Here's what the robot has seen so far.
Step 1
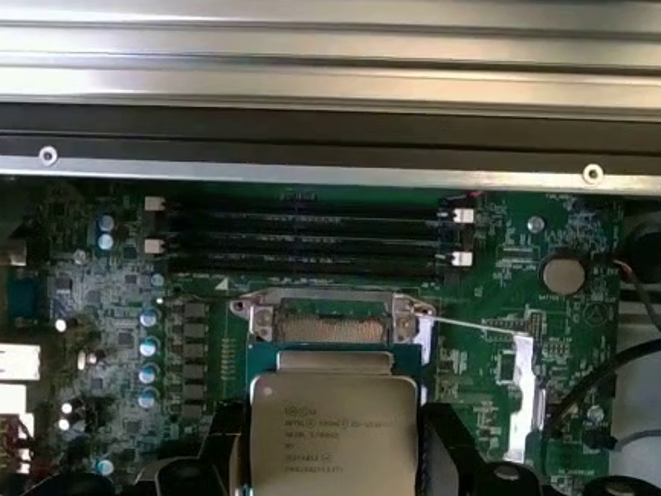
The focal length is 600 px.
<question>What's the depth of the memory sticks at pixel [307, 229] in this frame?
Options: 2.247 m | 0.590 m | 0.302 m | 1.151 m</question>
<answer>0.302 m</answer>
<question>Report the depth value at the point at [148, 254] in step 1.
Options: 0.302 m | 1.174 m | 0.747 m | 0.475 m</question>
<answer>0.302 m</answer>
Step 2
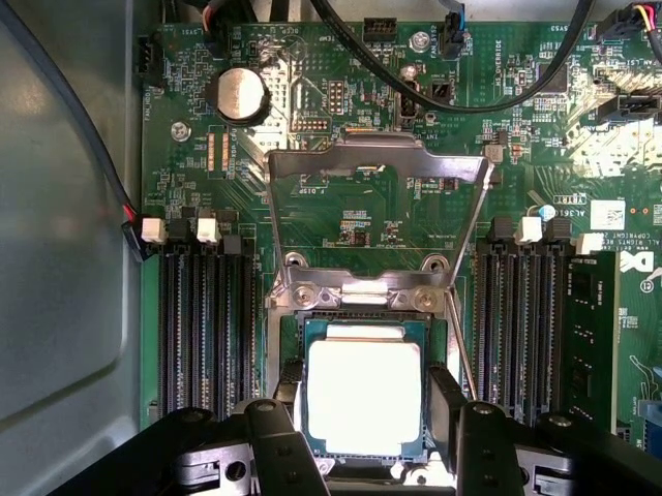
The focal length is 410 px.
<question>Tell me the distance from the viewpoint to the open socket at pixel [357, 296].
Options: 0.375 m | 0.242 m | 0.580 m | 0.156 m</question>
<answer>0.156 m</answer>
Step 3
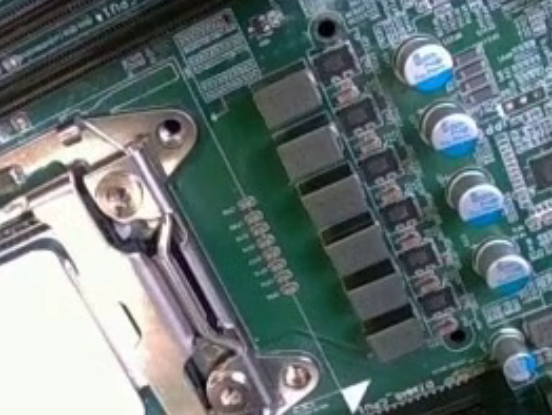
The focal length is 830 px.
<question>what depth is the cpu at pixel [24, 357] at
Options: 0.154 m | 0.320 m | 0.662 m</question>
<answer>0.154 m</answer>
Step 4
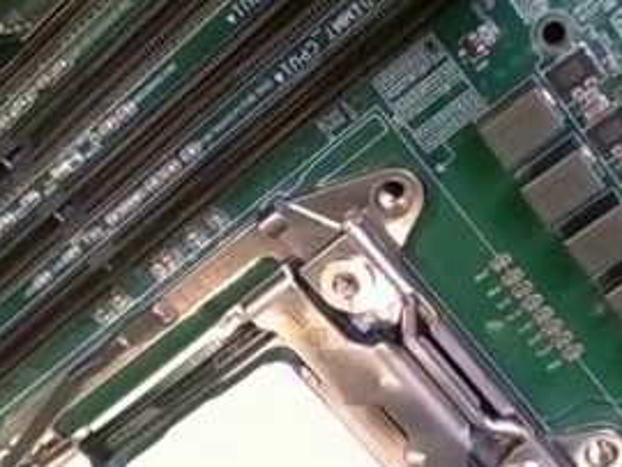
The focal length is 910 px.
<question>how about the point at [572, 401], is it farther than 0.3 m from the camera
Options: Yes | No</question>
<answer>No</answer>
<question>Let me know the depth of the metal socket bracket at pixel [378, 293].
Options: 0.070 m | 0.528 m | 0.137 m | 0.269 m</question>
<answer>0.137 m</answer>
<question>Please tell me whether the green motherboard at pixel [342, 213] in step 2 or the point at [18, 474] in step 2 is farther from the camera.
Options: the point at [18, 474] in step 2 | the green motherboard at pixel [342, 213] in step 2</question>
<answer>the green motherboard at pixel [342, 213] in step 2</answer>
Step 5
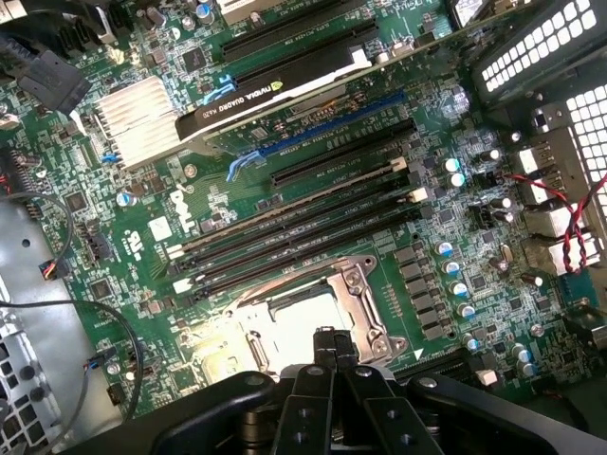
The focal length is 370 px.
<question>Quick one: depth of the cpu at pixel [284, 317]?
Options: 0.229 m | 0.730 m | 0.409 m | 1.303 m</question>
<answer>0.229 m</answer>
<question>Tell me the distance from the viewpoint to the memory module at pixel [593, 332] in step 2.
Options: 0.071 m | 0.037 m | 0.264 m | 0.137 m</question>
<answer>0.137 m</answer>
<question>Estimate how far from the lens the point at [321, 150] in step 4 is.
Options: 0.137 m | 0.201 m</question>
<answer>0.137 m</answer>
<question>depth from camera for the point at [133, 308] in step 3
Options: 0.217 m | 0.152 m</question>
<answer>0.152 m</answer>
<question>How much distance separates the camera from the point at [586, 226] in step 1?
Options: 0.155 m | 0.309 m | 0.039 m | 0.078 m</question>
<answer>0.309 m</answer>
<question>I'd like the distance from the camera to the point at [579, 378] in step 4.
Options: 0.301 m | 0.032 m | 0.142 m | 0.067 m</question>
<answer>0.142 m</answer>
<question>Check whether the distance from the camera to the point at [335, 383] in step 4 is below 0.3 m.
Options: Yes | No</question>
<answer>Yes</answer>
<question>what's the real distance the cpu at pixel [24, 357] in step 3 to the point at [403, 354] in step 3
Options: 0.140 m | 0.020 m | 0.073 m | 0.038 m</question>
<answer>0.073 m</answer>
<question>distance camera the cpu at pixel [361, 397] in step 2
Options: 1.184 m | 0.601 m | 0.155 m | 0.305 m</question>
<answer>0.155 m</answer>
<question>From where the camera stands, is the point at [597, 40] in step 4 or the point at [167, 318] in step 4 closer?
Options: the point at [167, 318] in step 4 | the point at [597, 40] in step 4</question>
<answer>the point at [597, 40] in step 4</answer>
